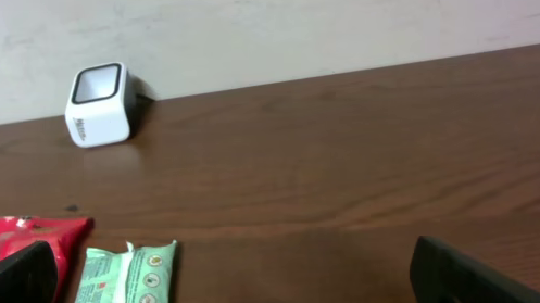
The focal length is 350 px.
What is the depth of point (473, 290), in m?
0.072
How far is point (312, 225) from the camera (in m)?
0.320
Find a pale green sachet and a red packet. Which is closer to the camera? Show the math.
Pale green sachet: at (121, 302), depth ≈ 25.3 cm
Red packet: at (8, 232), depth ≈ 34.2 cm
Compare the depths: 25.3 < 34.2
Closer: pale green sachet
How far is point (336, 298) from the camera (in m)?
0.256
